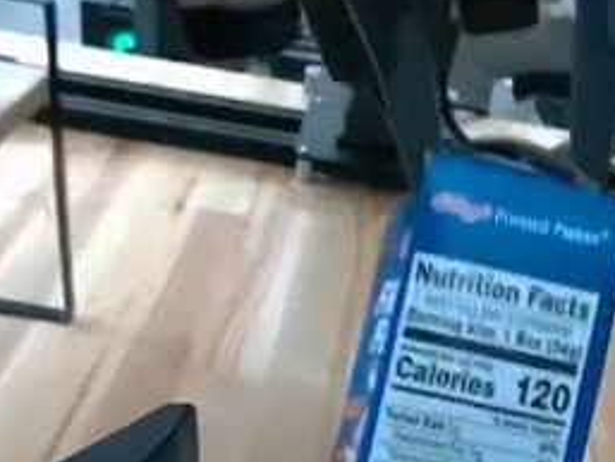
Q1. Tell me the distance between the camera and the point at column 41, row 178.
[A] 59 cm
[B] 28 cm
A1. [A]

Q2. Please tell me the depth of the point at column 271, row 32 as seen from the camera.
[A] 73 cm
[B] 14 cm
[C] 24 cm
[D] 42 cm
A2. [C]

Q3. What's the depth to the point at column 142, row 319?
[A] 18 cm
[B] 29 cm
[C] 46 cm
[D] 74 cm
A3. [C]

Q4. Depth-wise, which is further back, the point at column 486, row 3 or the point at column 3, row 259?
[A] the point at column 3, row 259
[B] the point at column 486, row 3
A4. [A]

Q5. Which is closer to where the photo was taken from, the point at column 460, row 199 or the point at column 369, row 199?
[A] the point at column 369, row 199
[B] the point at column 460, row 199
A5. [B]

